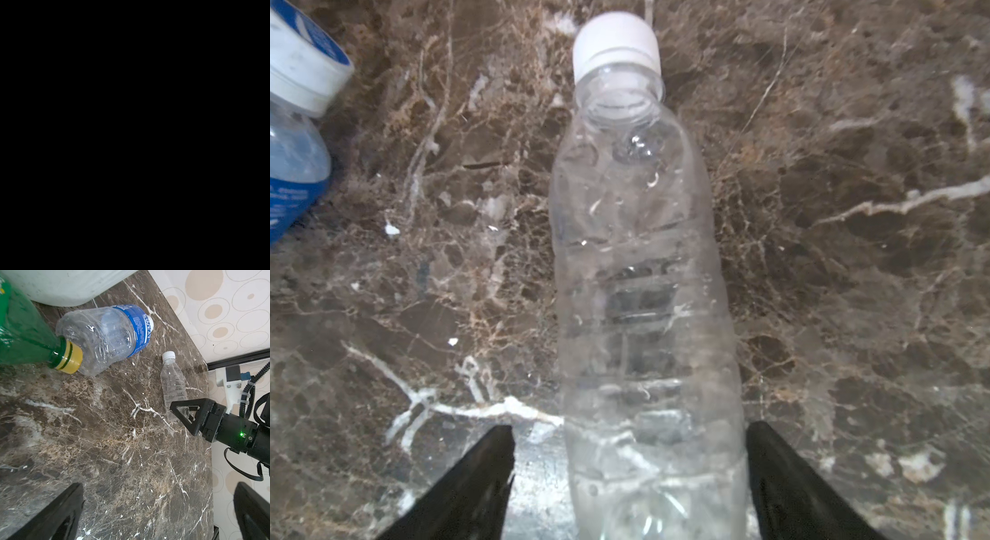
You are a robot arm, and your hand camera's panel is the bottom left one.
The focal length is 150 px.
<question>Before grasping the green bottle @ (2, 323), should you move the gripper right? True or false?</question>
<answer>False.</answer>
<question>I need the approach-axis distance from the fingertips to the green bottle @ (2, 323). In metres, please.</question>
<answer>0.05</answer>
